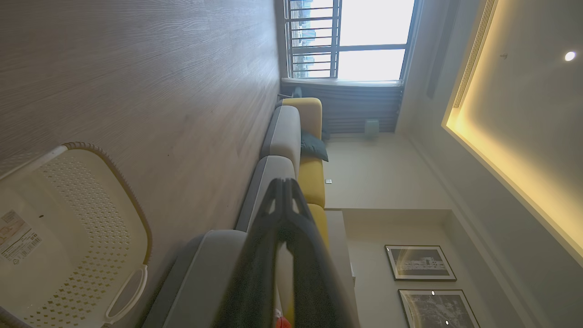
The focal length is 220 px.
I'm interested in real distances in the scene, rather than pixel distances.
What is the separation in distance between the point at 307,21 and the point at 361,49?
3.304 ft

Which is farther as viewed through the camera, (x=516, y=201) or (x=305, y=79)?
(x=305, y=79)

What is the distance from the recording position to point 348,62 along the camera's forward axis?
3787 millimetres

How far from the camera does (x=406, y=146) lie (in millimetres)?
3841

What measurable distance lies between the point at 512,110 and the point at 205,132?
3.35 meters

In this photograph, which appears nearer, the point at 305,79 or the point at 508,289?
the point at 508,289

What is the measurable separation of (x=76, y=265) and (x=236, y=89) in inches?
50.34

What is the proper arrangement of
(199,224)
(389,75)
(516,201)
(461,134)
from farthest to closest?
(389,75), (461,134), (516,201), (199,224)

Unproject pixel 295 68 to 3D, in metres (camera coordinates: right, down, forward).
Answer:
(0.103, -1.552, 3.841)

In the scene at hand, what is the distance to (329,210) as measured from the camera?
266.9 cm

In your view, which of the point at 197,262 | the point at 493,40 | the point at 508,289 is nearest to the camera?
the point at 197,262

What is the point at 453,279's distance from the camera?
85.56 inches

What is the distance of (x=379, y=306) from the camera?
201.1 centimetres

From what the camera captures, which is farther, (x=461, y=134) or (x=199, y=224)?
(x=461, y=134)

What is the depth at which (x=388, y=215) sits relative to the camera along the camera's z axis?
2.72 metres

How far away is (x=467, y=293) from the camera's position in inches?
80.83

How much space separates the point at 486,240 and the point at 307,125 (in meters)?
2.44

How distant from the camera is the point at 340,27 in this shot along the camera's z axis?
3528 millimetres

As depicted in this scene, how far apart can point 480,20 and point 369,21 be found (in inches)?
57.59

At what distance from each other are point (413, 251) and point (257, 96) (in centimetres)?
237.1

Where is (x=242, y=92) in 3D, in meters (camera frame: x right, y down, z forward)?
(-0.352, -0.486, 1.658)

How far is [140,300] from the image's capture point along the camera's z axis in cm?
63.8

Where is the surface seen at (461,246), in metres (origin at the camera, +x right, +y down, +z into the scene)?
(1.921, 0.985, 2.419)
